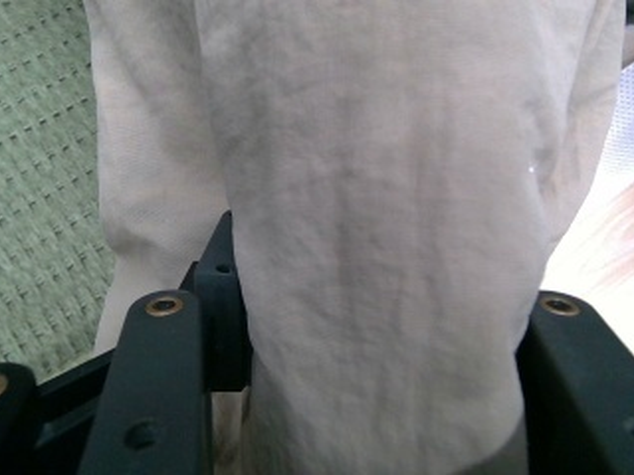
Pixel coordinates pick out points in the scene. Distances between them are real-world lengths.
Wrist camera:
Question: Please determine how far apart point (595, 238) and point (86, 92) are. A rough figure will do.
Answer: Roughly 38 cm in a straight line.

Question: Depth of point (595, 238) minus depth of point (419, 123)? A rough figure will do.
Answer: Just about 25 cm.

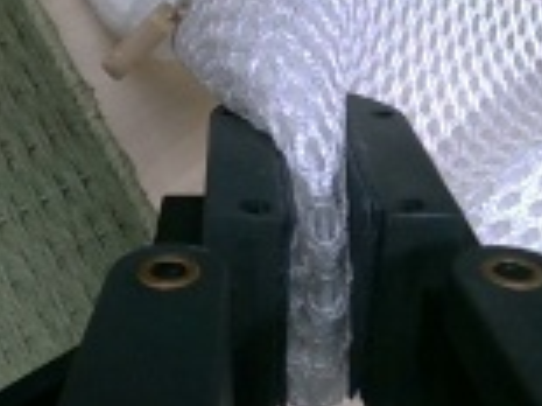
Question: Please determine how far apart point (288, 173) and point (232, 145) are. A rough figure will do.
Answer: Roughly 1 cm in a straight line.

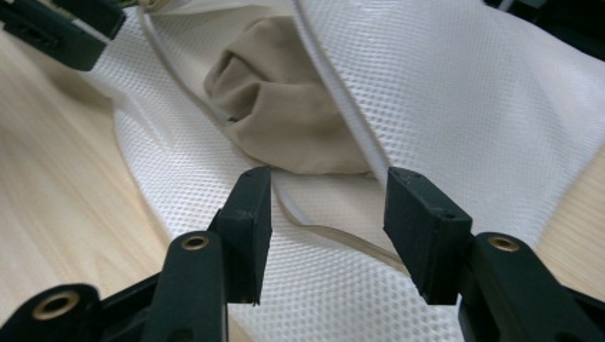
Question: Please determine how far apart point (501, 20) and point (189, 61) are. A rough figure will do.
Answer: Roughly 40 cm in a straight line.

